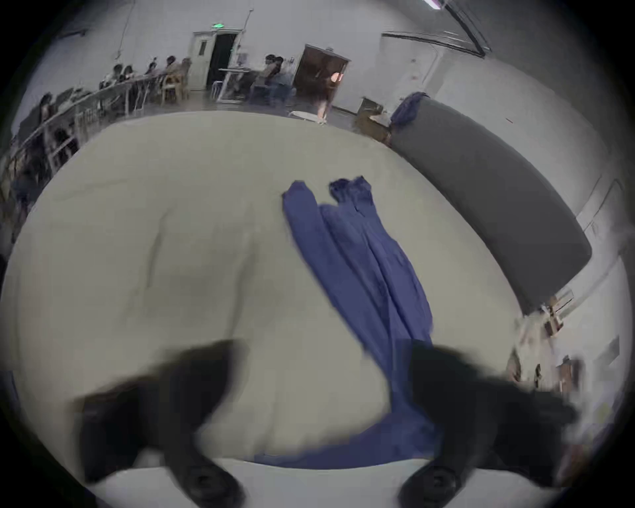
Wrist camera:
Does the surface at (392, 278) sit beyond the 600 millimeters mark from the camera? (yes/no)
no
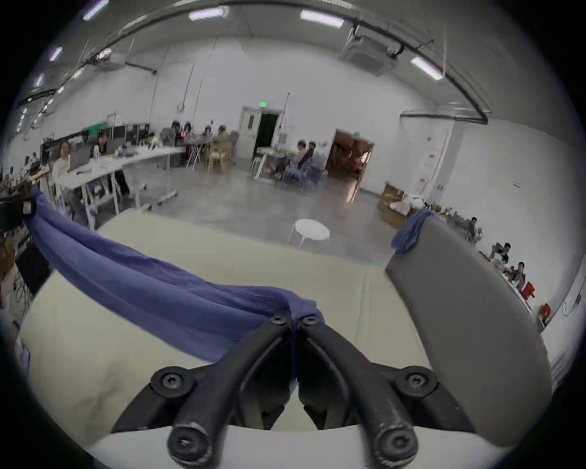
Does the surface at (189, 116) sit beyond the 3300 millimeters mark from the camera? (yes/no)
yes
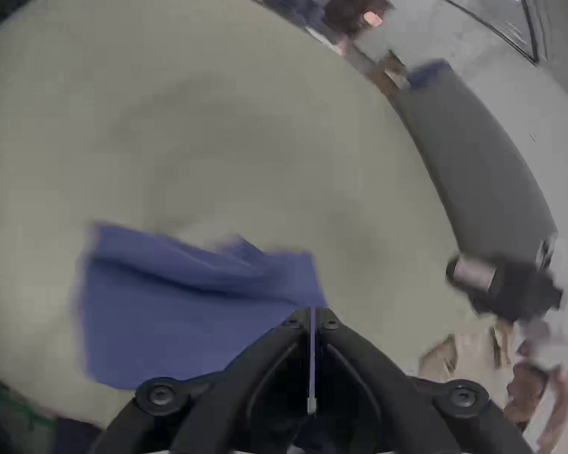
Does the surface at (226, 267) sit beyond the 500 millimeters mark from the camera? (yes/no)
no
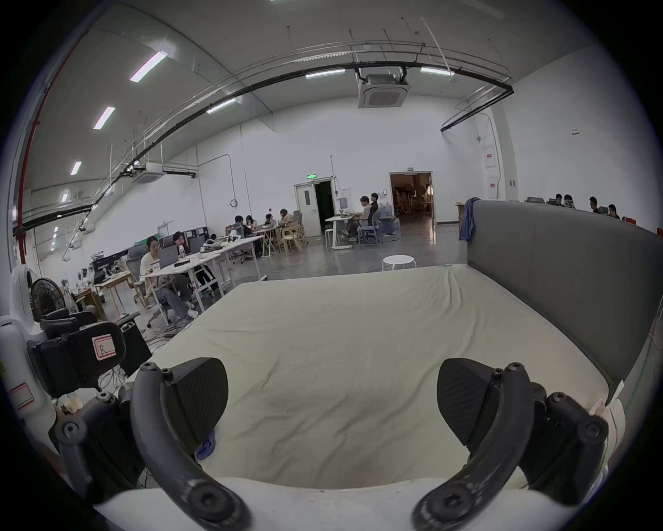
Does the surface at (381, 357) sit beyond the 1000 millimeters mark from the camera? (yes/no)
no
